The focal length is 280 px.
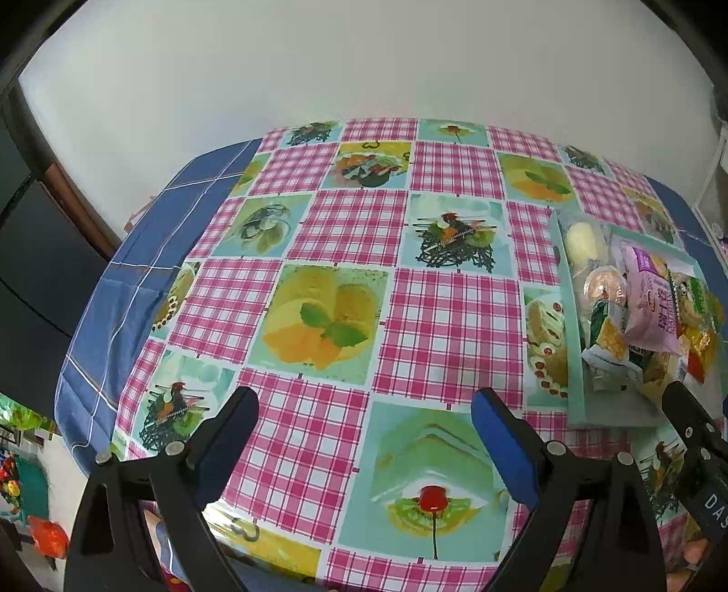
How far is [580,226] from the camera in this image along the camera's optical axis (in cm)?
22.1

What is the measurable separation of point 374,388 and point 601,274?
232 mm

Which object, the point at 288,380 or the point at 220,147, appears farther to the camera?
the point at 220,147

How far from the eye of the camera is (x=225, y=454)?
2.84 inches

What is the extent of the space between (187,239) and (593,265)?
0.521 meters

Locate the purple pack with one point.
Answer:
(650, 309)

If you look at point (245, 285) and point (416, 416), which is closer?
point (416, 416)

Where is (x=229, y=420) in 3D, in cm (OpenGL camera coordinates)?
(-4.5, -4.1, -8.0)

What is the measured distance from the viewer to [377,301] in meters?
0.254

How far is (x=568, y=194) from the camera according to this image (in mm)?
294

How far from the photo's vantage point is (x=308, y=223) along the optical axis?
331 millimetres

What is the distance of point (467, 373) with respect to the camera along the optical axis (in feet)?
0.673

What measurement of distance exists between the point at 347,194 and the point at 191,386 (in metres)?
0.290

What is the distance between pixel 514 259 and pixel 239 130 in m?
0.614

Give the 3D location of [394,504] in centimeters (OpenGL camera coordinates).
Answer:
(2.1, -14.1, -15.1)

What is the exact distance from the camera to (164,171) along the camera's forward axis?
2.067ft

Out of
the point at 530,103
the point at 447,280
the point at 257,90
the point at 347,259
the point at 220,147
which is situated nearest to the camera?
the point at 447,280

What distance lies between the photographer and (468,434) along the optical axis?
177mm
